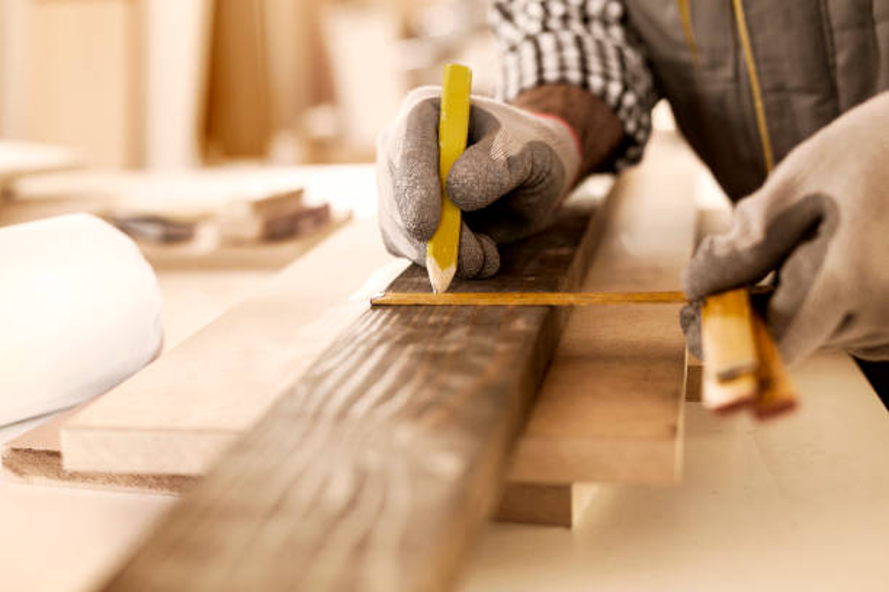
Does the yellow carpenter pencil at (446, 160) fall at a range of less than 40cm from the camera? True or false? False.
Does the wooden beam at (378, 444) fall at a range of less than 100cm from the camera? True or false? True.
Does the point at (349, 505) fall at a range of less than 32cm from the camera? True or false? False.
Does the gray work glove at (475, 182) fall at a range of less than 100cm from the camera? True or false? True.
